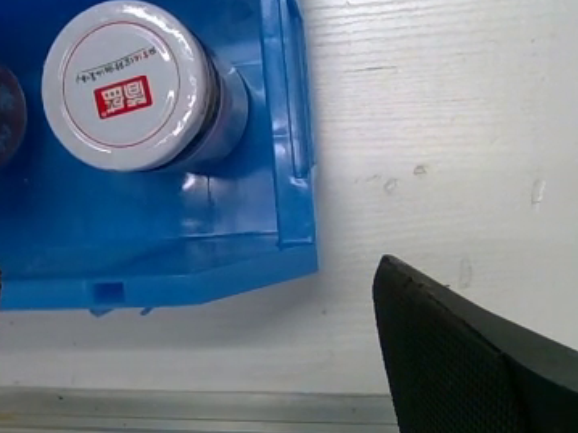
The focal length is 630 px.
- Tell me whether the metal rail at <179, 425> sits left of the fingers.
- yep
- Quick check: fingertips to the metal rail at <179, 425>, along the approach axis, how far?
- Approx. 0.036 metres.
